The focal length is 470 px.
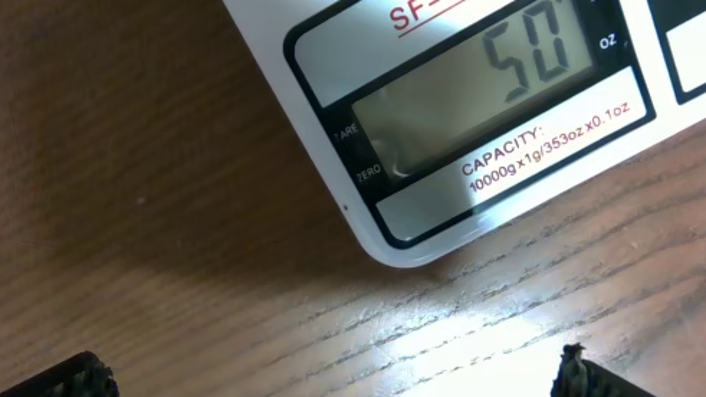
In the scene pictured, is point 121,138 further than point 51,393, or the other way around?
point 121,138

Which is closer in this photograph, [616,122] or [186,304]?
[616,122]

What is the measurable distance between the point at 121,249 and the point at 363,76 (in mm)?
82

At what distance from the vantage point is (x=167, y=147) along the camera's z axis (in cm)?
12.3

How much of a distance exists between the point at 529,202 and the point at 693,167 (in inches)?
2.11

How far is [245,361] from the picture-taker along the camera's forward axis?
0.133 metres

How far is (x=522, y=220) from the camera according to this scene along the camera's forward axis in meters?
0.130

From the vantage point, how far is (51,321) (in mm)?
129

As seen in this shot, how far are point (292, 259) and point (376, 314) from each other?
2.9 centimetres

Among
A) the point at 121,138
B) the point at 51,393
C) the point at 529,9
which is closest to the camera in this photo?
the point at 51,393

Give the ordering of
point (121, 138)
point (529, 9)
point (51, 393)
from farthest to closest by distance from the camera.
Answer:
point (121, 138), point (529, 9), point (51, 393)

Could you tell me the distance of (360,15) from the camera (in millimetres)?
99

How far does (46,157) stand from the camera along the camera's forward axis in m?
0.123

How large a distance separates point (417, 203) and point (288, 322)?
0.053 meters

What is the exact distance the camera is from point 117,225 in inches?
4.96

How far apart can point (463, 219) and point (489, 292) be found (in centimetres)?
3.2

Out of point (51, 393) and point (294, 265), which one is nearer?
point (51, 393)

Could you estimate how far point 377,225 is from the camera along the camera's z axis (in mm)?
111

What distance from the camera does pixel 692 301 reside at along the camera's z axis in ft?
0.443

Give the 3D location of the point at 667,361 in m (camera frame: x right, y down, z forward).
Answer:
(0.093, 0.048, 0.138)

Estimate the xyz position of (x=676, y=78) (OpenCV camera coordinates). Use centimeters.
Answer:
(7.3, -2.7, 10.8)

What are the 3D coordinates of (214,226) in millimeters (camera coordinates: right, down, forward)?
(-38, 8, 127)

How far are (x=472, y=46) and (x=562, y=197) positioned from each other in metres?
0.053
